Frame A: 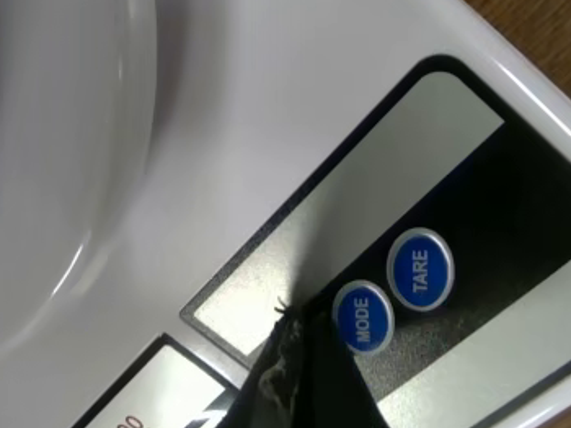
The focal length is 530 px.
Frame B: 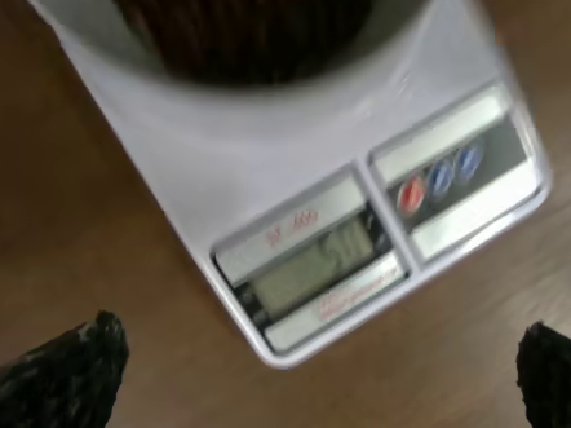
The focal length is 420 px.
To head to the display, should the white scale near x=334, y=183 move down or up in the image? down
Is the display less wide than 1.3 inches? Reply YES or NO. YES
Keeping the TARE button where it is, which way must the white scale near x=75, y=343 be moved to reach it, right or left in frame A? right
